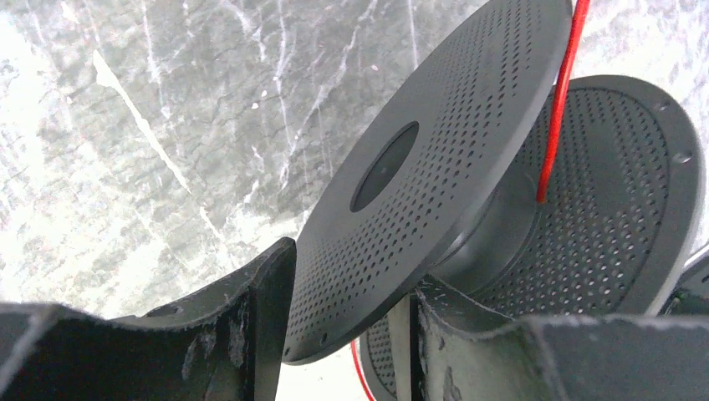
sideways alignment to the black perforated plastic spool at (451, 124) (inches; use signs: + is right) ... +1.6
remaining stroke from the fingertips to the black perforated plastic spool at (451, 124) (inches) ... 0.9
